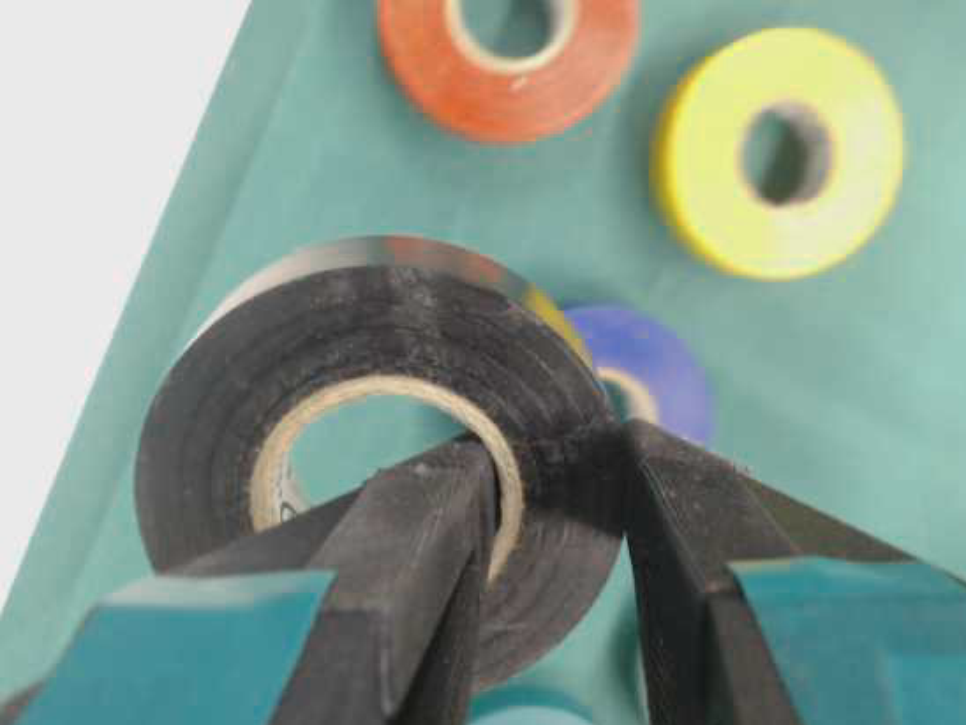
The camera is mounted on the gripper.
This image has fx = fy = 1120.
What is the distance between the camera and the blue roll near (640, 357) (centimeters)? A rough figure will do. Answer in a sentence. The blue roll near (640, 357) appears at a camera distance of 35 cm.
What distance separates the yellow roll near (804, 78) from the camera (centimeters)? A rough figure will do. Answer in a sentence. The yellow roll near (804, 78) has a depth from the camera of 34 cm.
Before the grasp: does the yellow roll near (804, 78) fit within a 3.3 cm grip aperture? No.
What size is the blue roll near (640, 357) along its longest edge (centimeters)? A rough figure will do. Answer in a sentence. The estimate for the length of the blue roll near (640, 357) is 6 cm.
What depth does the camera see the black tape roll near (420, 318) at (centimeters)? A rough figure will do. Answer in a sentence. The estimated depth of the black tape roll near (420, 318) from the camera is 13 cm.
